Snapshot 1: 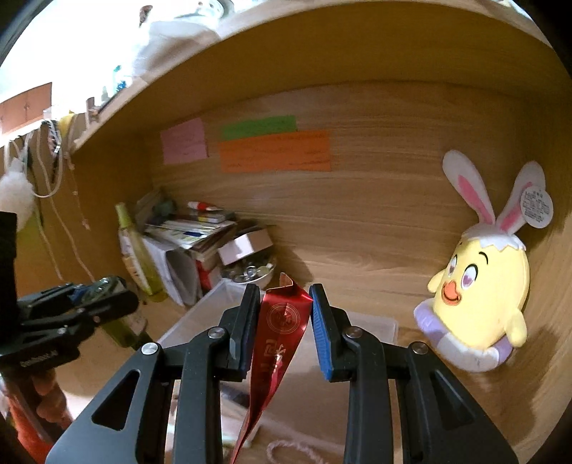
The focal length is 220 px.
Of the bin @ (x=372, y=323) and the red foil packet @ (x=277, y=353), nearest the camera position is the red foil packet.
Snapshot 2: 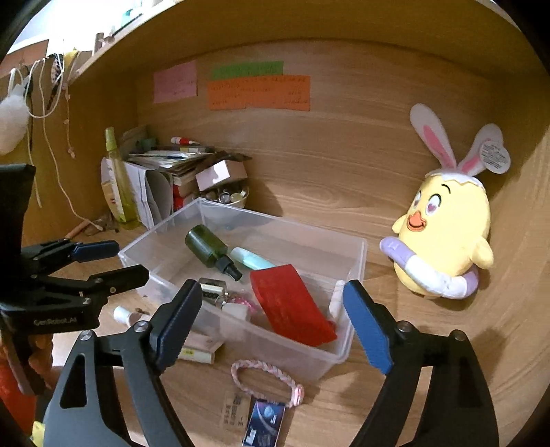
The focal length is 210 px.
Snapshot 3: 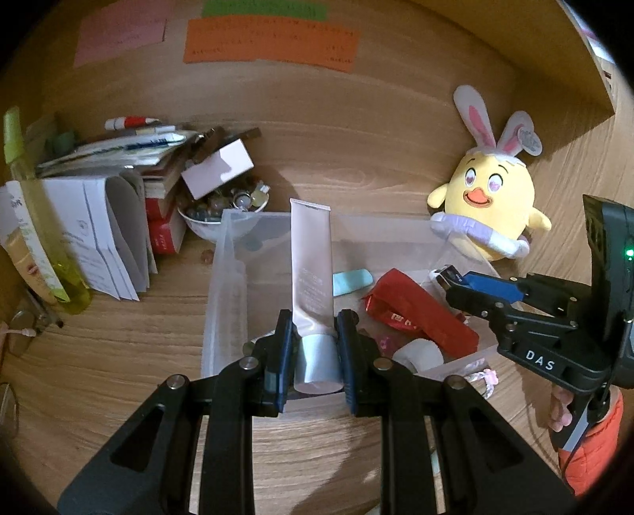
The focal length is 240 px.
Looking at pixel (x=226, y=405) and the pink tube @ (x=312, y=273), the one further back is the pink tube @ (x=312, y=273).
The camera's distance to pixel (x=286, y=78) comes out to 23 centimetres.
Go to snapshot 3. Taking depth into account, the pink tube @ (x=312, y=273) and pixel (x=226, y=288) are 7 centimetres apart.
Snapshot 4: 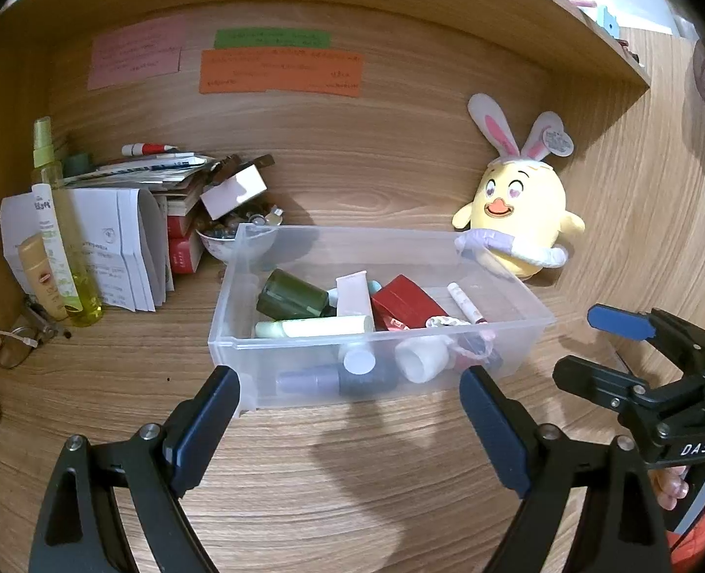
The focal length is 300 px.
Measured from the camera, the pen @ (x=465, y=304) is 32 centimetres away.
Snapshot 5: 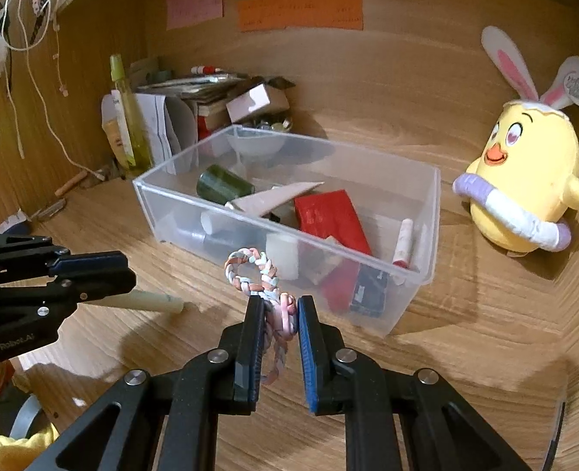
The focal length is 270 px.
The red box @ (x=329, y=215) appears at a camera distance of 26 centimetres.
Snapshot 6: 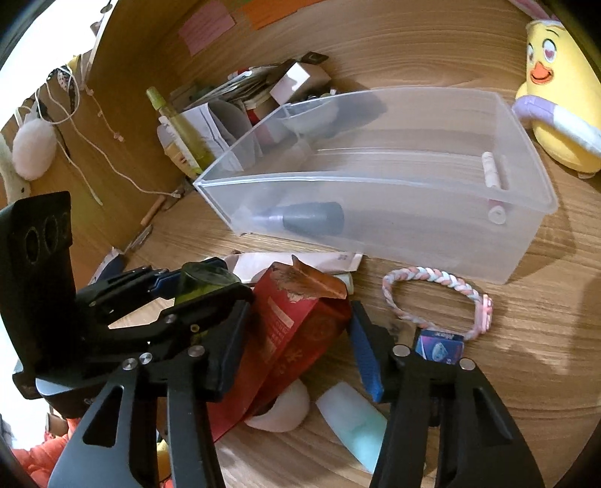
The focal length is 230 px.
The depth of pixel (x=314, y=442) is 10 centimetres.
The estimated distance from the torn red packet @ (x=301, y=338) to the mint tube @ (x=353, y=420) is 5 centimetres.
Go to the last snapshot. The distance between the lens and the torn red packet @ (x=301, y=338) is 10 centimetres.
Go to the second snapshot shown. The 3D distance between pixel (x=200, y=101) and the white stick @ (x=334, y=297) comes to 44 centimetres.
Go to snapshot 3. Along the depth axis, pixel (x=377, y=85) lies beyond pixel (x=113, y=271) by 9 centimetres.
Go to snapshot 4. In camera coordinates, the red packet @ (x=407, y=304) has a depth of 28 centimetres.
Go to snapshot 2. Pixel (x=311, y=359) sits 14 centimetres from the camera.
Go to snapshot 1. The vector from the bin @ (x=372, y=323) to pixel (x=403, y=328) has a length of 10 centimetres.
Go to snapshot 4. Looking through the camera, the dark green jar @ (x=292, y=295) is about 24 centimetres away.
